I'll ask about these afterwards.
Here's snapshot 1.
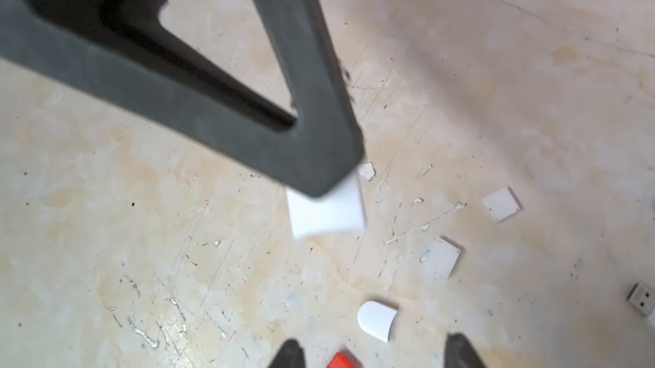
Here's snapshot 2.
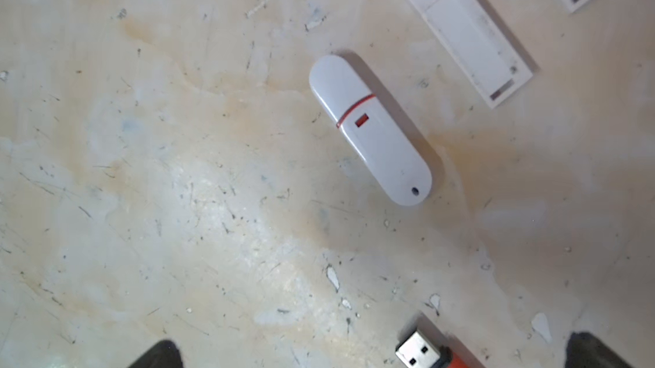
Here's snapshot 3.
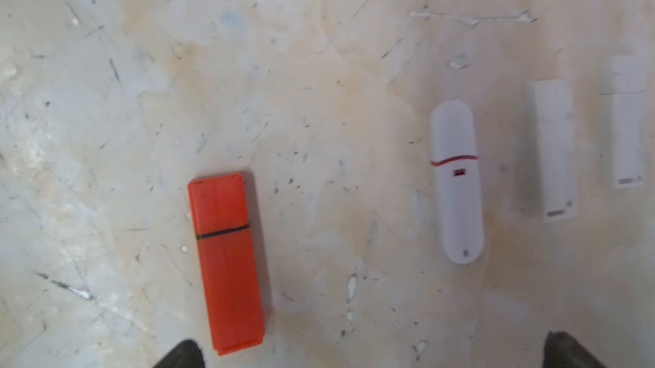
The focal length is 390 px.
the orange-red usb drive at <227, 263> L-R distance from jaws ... 0.049 m left
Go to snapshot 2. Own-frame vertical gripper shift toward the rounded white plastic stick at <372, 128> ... Up
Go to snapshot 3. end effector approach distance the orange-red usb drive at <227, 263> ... 0.036 m
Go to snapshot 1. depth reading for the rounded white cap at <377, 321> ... 0.228 m
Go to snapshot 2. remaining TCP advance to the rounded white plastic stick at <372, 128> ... 0.064 m
